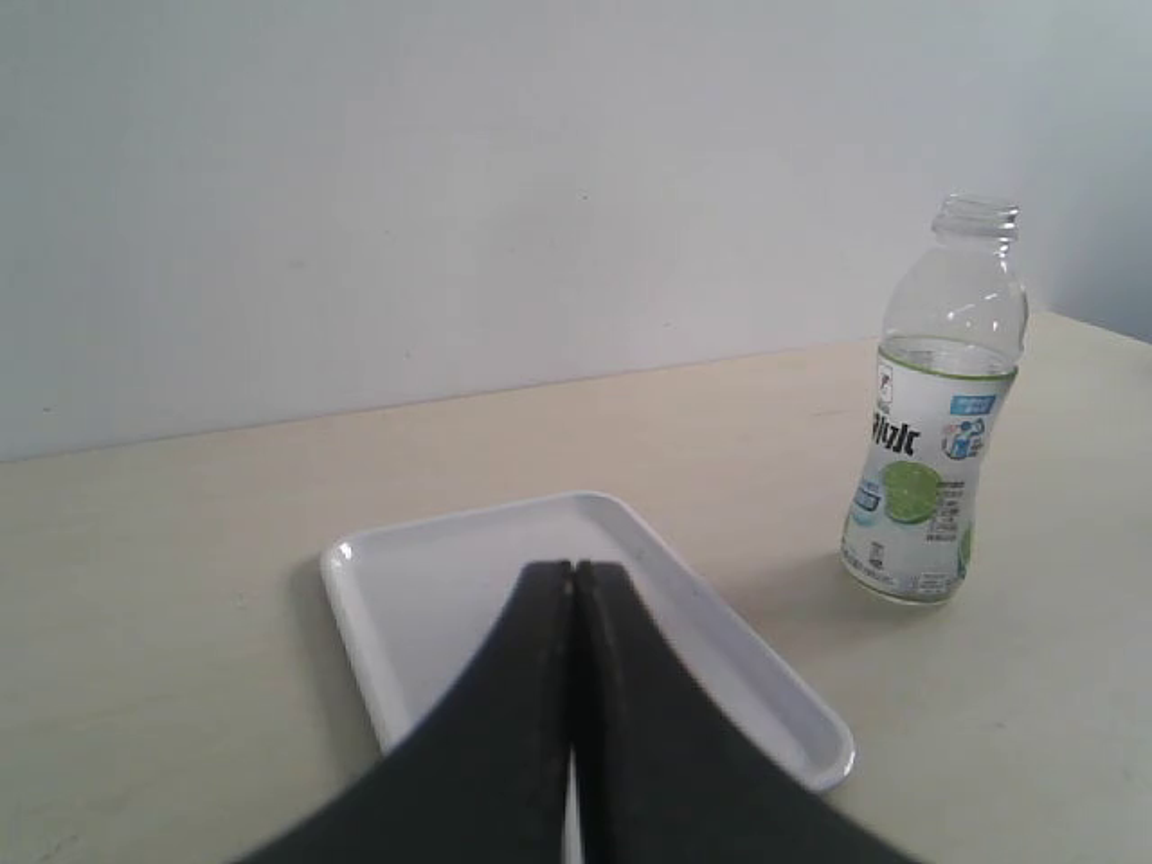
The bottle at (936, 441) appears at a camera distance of 18.5 inches.
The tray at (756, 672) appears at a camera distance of 17.2 inches.
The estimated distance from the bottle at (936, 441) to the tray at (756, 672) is 6.1 inches.
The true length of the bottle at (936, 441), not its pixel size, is 8.7 inches.
